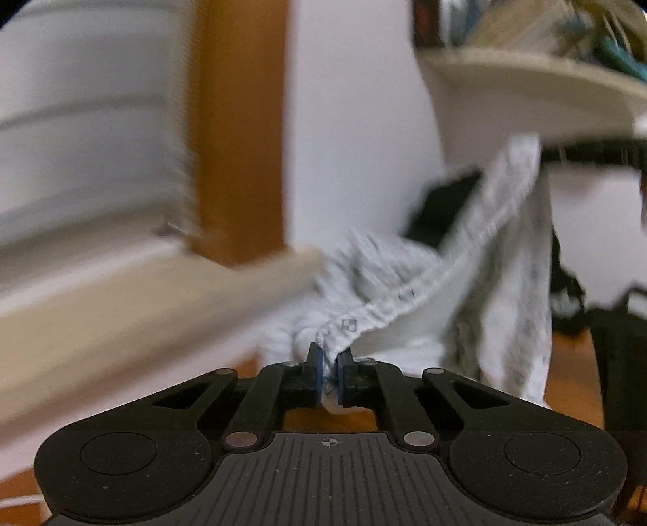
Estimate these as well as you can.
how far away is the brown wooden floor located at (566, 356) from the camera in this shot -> roughly 34.2 centimeters
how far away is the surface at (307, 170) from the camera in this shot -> roughly 33.8 centimeters
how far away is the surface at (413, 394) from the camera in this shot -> roughly 7.8 centimeters
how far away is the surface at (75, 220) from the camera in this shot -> roughly 18.7 centimeters
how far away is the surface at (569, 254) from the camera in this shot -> roughly 50.9 centimeters
